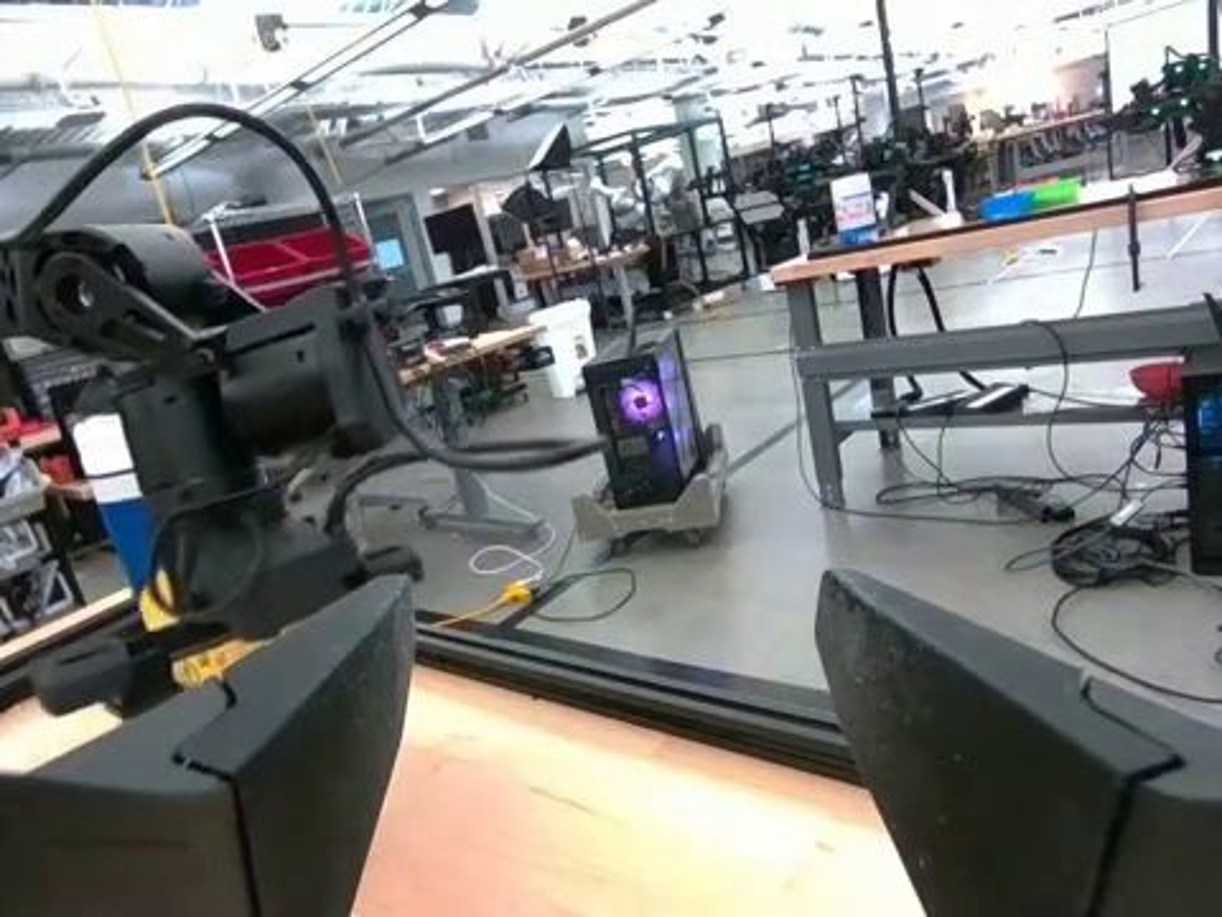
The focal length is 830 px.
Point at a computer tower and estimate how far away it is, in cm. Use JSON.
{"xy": [640, 390], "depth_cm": 250.9}
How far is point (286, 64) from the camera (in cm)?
451.1
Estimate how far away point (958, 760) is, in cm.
7.7
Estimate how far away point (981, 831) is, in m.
0.074
